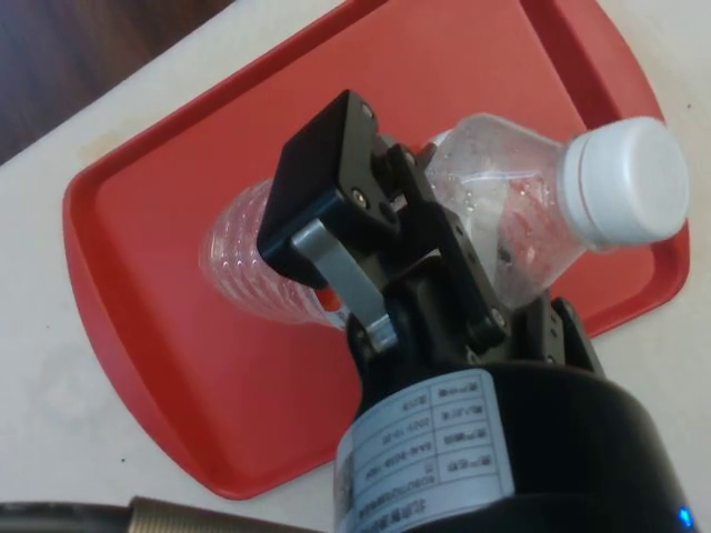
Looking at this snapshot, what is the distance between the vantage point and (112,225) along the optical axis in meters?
0.49

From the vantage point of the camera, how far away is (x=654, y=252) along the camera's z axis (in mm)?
418

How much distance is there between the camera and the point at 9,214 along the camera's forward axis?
19.92 inches

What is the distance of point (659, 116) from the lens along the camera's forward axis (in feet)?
1.29

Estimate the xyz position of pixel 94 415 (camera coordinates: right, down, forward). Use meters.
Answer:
(-0.196, 0.102, 0.509)

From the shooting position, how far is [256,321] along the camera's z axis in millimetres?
475

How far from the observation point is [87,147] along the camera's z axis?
0.49 metres

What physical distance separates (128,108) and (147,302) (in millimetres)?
138

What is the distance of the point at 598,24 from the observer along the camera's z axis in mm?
397

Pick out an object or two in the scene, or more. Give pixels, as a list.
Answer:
- cap (624, 184)

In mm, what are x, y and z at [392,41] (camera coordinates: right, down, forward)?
(23, -154, 440)

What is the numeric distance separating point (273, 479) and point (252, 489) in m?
0.02

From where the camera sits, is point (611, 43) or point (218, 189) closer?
point (611, 43)

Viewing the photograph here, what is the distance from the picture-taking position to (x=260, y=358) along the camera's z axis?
477 mm

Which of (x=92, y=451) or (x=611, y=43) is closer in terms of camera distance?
(x=611, y=43)

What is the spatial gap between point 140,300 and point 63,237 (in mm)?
67

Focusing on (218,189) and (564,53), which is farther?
(218,189)

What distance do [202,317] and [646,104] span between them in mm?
318
